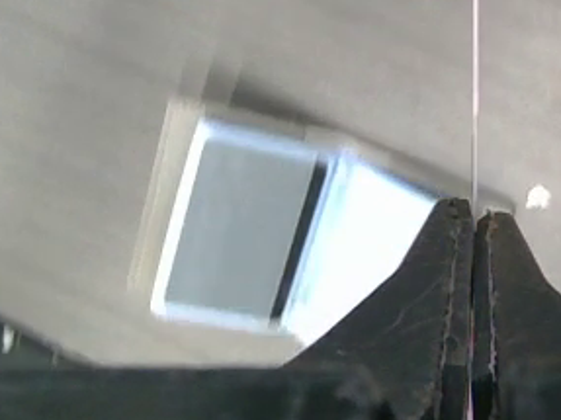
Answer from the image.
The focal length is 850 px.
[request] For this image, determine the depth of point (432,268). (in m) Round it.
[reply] 0.11 meters
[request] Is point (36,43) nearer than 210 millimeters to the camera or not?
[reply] no
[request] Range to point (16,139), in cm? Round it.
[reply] 46 centimeters
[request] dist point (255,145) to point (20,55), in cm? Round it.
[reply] 14 centimeters
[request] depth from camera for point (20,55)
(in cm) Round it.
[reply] 44 centimeters
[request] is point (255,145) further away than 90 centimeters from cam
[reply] no
